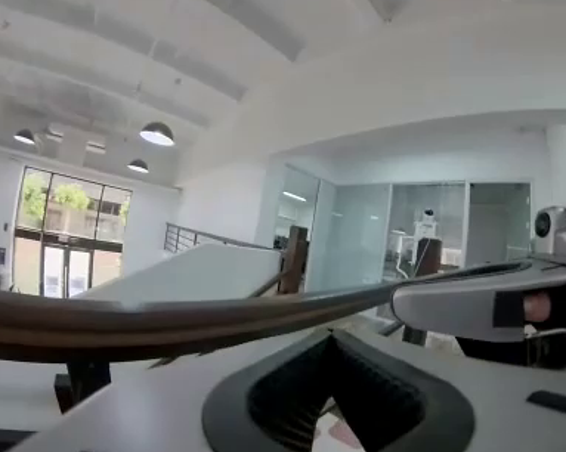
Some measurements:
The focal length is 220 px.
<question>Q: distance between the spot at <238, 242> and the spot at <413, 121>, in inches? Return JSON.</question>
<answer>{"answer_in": 113.1}</answer>
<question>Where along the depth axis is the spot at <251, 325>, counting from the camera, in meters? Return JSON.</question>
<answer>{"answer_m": 0.392}</answer>
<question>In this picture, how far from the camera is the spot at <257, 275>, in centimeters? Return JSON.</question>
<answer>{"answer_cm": 224.7}</answer>
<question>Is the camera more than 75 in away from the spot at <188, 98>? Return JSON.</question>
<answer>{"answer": true}</answer>
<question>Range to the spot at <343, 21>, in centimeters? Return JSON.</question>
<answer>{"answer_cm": 205.0}</answer>
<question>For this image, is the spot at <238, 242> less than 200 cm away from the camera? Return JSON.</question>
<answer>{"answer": false}</answer>
